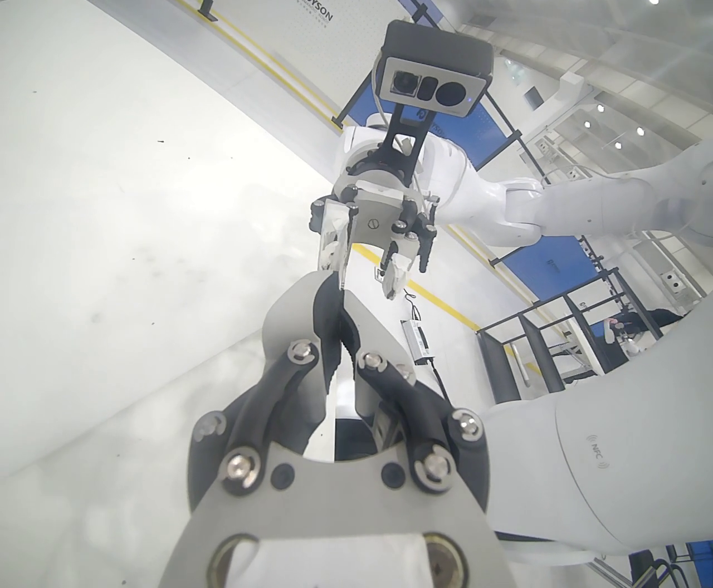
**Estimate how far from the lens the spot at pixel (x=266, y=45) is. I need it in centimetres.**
224.8 centimetres

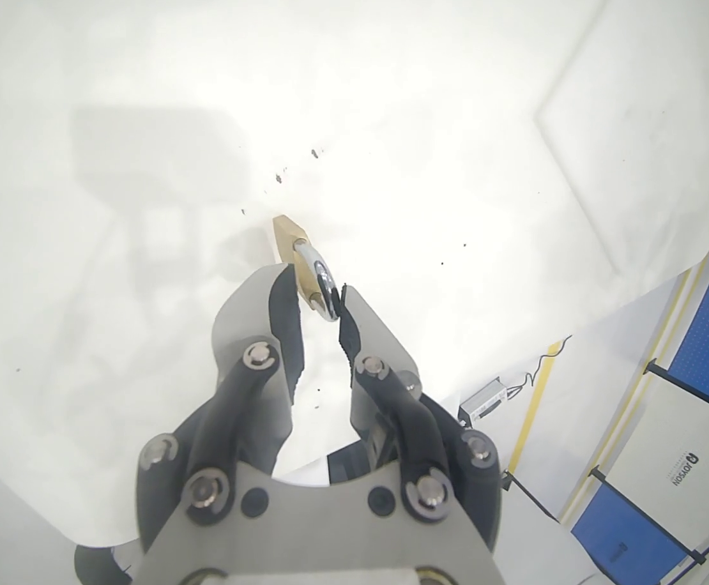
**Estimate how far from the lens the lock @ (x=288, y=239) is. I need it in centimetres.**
14.5 centimetres

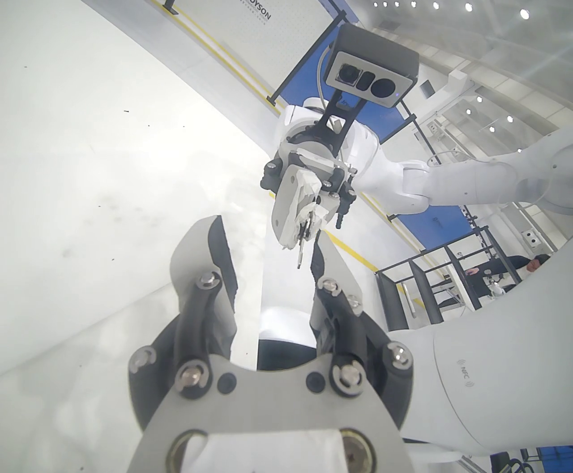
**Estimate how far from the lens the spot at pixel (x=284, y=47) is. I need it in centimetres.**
230.5 centimetres

